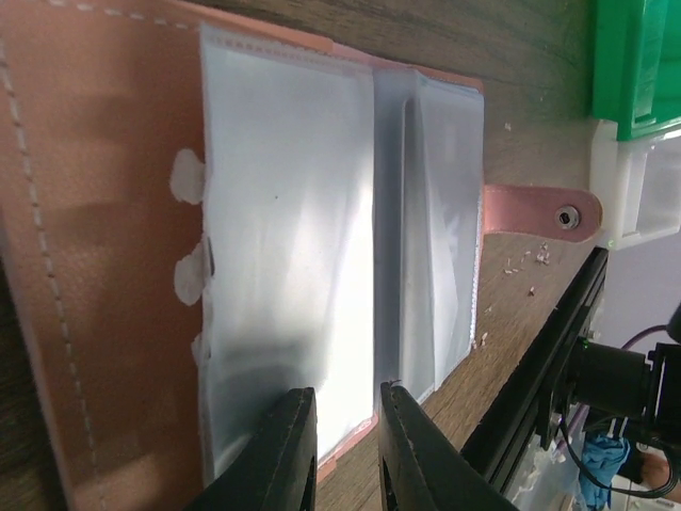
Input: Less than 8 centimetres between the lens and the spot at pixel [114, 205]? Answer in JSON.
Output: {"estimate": true}
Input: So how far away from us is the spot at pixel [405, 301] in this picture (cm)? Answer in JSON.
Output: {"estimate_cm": 12.5}
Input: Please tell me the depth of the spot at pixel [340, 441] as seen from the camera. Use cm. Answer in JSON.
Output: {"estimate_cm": 10.7}
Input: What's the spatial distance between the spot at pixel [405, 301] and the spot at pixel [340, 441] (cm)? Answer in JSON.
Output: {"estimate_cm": 4.3}
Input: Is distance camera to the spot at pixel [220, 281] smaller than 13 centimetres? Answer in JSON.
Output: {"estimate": true}
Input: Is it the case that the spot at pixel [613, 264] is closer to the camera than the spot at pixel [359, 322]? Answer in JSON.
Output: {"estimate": false}
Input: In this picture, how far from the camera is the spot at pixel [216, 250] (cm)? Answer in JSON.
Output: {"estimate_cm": 7.0}
